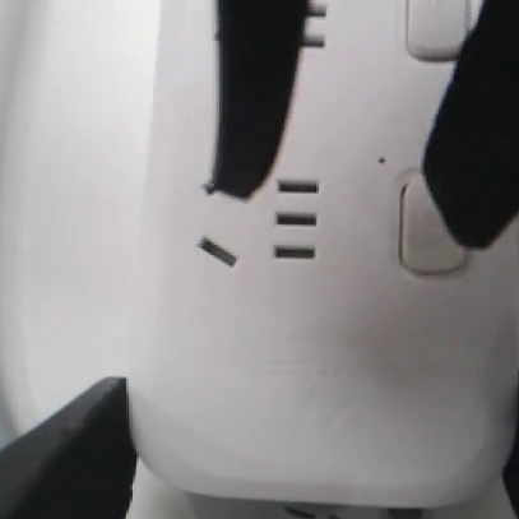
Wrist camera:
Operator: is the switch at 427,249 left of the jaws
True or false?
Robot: false
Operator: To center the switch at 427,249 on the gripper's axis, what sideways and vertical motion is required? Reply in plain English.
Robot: To line the gripper up with the switch at 427,249 in its own frame, it should move 1.9 centimeters to the right and 3.7 centimeters up.
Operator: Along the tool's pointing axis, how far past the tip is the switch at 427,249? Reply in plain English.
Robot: Measured along the approach axis, the fingertips are short of the switch at 427,249 by 0.6 centimeters.
